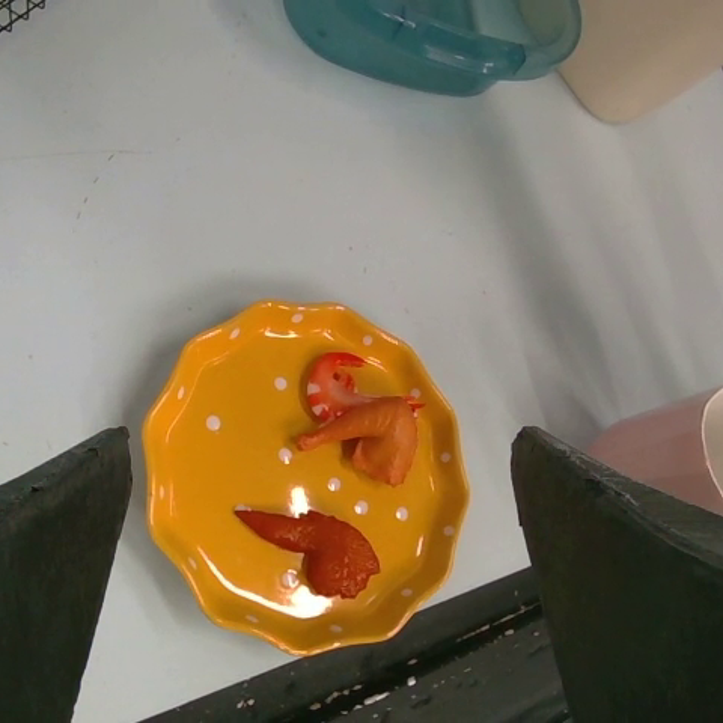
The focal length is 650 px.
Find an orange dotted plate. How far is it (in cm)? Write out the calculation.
Position in the image: (202, 454)
Edge pixels: (306, 305), (306, 654)
Span in the image = 654 - 305 = 349 px
Physical span ~ 19.4 cm
Distance = focal length * physical span / span in the image = 650 * 19.4 / 349 = 36.1 cm
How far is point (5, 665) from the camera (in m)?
0.091
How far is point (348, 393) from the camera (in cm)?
38.9
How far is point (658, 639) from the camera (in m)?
0.084
